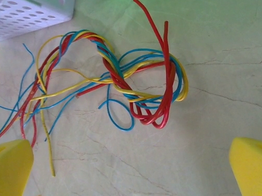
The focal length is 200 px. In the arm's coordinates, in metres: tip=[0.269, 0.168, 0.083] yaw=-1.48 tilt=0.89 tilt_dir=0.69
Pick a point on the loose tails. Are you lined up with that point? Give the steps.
Loose tails: at (36, 103)
Spot straight below the gripper: (186, 138)
Offset right in the image ≈ -0.191 m
Offset up in the image ≈ 0.037 m
Image right, in the arm's axes = (cos(yaw), sin(yaw)) = (cos(-1.48), sin(-1.48)) = (0.091, -0.996)
Image up, in the arm's axes = (-sin(yaw), cos(yaw)) = (0.996, 0.091)
Move = offset right · image right + offset up · image up = -0.191 · (0.091, -0.996) + 0.037 · (0.996, 0.091) = (0.019, 0.194) m
New position = tip + move = (0.269, 0.168) + (0.019, 0.194) = (0.288, 0.362) m
Distance to move = √(0.019² + 0.194²) = 0.195 m
Lined up (within 0.02 m)? 0.195 ≥ 0.02, so no
